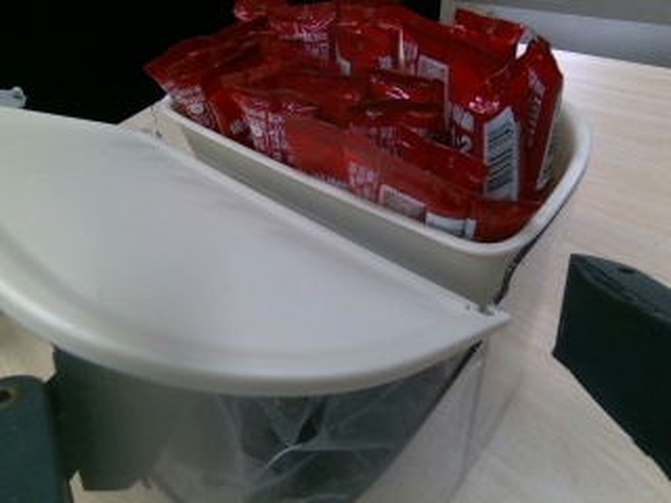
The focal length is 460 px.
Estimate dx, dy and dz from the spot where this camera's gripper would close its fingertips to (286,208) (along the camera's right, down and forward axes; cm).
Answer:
(-2.6, -2.0, 3.3)

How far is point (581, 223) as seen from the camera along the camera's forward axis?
0.281 meters

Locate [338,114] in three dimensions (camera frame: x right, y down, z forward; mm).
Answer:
(1, -41, 136)

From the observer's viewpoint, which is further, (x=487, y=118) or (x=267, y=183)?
(x=267, y=183)

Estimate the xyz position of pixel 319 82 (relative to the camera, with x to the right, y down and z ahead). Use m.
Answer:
(-0.005, -0.052, 0.140)

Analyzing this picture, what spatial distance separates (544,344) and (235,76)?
0.192m

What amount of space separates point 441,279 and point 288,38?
11.0cm

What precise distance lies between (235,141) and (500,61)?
0.095 m

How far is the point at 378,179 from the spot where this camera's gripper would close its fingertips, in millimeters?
26

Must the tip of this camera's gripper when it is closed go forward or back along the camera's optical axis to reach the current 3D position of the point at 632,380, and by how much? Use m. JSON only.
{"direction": "back", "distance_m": 0.038}

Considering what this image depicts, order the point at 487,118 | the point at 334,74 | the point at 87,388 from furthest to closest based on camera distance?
the point at 334,74, the point at 487,118, the point at 87,388

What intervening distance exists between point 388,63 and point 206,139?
0.074 meters

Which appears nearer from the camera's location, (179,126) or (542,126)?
(542,126)

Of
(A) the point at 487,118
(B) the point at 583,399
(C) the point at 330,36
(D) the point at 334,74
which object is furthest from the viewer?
(B) the point at 583,399

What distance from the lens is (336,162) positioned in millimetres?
126

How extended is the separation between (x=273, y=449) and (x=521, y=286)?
0.078 meters

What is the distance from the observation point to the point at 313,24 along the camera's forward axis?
172 mm

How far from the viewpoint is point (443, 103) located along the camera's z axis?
12.4 cm

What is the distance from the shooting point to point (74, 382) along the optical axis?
65 mm

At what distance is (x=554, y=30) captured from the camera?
63.70 inches

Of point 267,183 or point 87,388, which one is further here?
point 267,183

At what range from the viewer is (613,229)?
0.273 metres

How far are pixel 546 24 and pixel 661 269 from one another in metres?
1.712

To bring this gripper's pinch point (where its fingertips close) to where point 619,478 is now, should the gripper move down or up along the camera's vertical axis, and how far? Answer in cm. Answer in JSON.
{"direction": "down", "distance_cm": 8.8}

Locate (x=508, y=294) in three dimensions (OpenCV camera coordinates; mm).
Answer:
(41, 10, 108)

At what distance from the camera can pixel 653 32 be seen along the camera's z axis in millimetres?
1411

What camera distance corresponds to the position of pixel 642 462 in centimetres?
18.8
